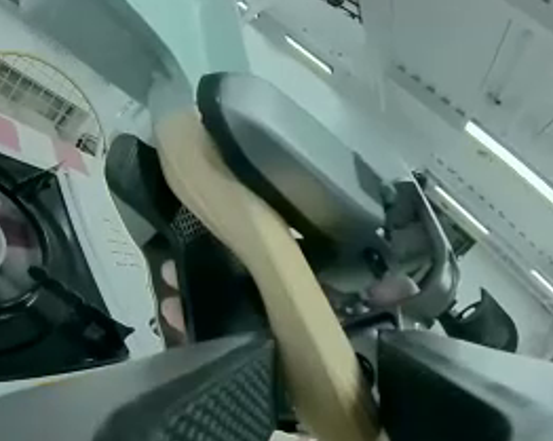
### From this vantage point, how far off is pixel <507, 127> in feet?
8.7 feet

### Estimate the camera's range to pixel <328, 81>. I need it in feet.
15.6 feet

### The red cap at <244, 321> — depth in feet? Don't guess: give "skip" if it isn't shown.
skip

### What's the length of the vector from the light wooden handle at <281, 317> to pixel <530, 304> in feet? Don't guess: give "skip" if it isn't shown.
18.7 feet

